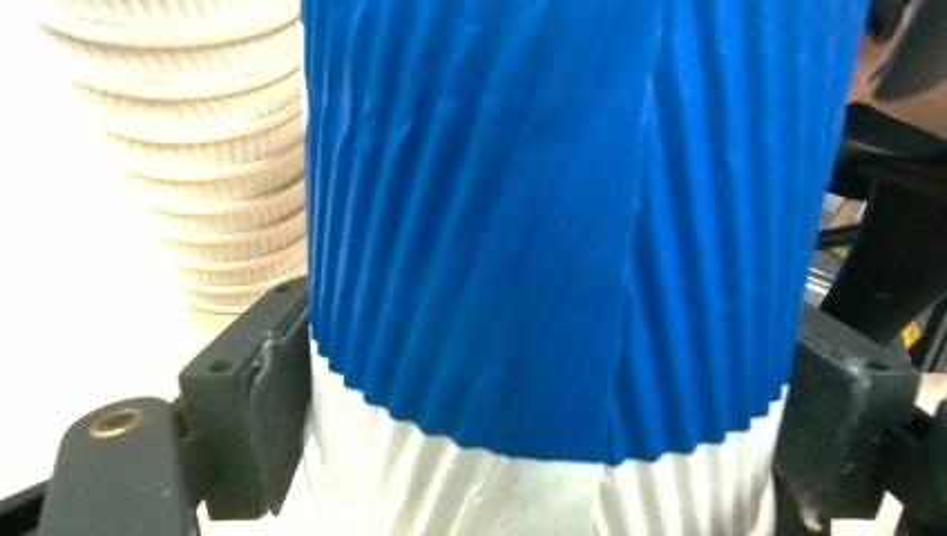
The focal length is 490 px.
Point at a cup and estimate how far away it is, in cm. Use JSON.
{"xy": [559, 224], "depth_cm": 4.5}
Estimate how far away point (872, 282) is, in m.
0.375
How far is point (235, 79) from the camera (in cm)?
13.7
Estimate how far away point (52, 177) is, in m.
0.243
